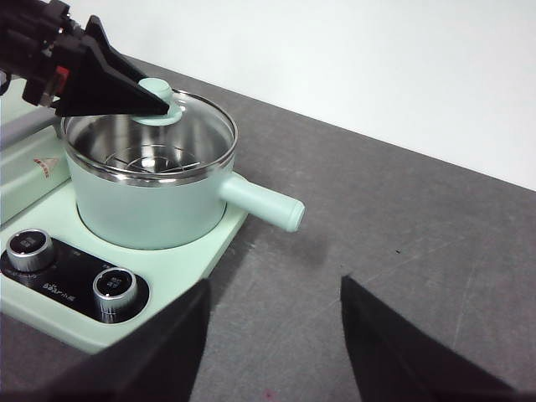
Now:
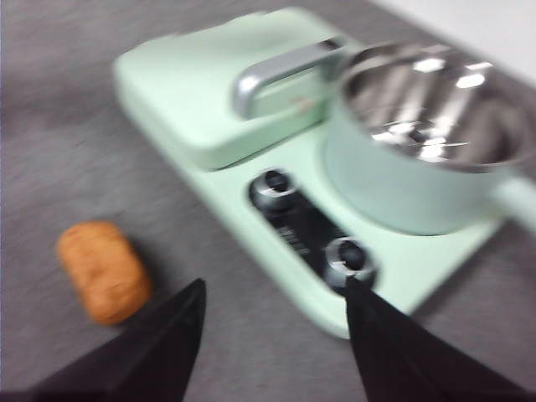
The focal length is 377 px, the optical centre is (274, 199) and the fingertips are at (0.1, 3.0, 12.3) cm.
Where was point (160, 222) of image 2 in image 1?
out of view
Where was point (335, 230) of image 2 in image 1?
[101, 267]
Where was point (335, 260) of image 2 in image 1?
[102, 291]
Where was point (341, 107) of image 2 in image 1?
[72, 159]
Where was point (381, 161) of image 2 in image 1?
[124, 195]
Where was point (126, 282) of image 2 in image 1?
out of view
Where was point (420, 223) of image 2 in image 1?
[173, 235]
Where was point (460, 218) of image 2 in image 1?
[205, 220]
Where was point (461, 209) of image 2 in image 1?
[201, 213]
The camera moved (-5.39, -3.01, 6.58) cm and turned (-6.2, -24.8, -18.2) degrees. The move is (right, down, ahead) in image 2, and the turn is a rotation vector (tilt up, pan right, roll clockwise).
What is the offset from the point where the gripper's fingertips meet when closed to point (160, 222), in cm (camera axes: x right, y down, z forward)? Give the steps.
Same point in image 1: out of view, so can't triangulate
Depth ≈ 36.3 cm
Right of the camera = (x − centre x) × depth / focal length = (160 − 274) × 36.3 / 377 = -11.0 cm
Down from the camera = (y − centre y) × depth / focal length = (222 − 199) × 36.3 / 377 = 2.2 cm
Offset = (right, down, depth) − fingertips = (-11.0, 2.2, 36.3) − (0.1, 3.0, 12.3) = (-11.1, -0.8, 24.0) cm
Is that point where the fingertips would close? no
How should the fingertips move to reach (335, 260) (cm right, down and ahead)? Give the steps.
Same point in image 1: (102, 291)
Lens distortion: small
Without the rotation = (102, 291) rotated by (6.2, 24.8, 18.2) degrees = (263, 215)
Shift in x = 263 − 335 = -72 px
Pixels from centre = 263 − 274 = -11 px
Depth = (focal length × move right − pixels from centre × move ahead) / shift = (377 × (-5.39) − (-11) × 6.58) / (-72) = (-2032.03 − (-72.38)) / (-72) = -1959.65 / (-72) = 27.2 cm
Right of the camera = (x − centre x) × depth / focal length = (335 − 274) × 27.2 / 377 = 4.4 cm
Down from the camera = (y − centre y) × depth / focal length = (260 − 199) × 27.2 / 377 = 4.4 cm
Offset = (right, down, depth) − fingertips = (4.4, 4.4, 27.2) − (0.1, 3.0, 12.3) = (4.3, 1.4, 14.9) cm
Is that point where the fingertips would close? no
